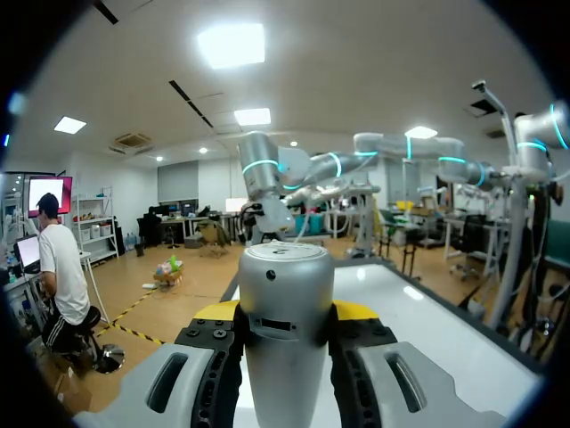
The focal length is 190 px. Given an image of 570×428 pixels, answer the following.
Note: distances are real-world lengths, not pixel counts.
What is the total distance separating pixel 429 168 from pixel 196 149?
6.617 metres

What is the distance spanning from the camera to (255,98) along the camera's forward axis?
237.2 centimetres

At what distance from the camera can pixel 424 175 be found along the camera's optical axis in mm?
4447

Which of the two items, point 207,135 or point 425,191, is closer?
point 207,135

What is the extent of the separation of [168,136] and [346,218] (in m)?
4.716

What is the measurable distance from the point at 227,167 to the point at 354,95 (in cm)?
381.0

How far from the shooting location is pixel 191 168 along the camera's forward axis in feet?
15.985

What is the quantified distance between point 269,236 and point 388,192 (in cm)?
498.0

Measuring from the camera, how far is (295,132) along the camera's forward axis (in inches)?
148.75

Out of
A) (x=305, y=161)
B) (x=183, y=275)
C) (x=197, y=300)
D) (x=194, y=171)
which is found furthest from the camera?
(x=194, y=171)

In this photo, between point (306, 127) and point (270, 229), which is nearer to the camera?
point (270, 229)

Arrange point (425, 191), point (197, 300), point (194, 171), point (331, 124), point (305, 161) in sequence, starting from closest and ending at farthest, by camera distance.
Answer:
point (305, 161) < point (197, 300) < point (331, 124) < point (425, 191) < point (194, 171)

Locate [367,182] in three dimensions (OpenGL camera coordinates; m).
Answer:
(0.950, 0.470, -2.138)

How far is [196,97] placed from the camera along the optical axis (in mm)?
2023

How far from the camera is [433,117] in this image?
7.706ft

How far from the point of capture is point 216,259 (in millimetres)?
3409

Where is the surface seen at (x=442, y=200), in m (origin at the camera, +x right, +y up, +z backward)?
(4.326, 0.587, -4.044)

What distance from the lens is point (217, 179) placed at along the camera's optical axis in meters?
4.942

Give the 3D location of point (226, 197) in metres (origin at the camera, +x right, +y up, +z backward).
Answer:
(-1.734, 0.643, -4.982)

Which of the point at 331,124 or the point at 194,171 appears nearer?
the point at 331,124

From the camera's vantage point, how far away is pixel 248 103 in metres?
2.503

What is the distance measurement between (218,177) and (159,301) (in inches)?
154.57

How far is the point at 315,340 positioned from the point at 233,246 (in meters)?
4.671
